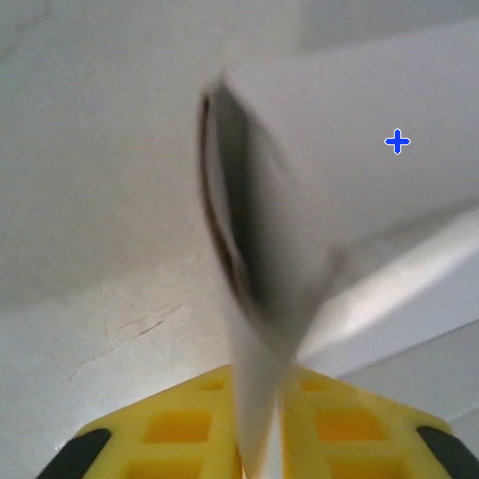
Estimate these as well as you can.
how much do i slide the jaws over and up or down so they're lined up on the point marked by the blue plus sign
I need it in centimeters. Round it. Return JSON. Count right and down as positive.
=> {"right_cm": 5, "down_cm": -4}
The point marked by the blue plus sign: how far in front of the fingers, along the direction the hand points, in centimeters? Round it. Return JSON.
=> {"estimate_cm": 8}
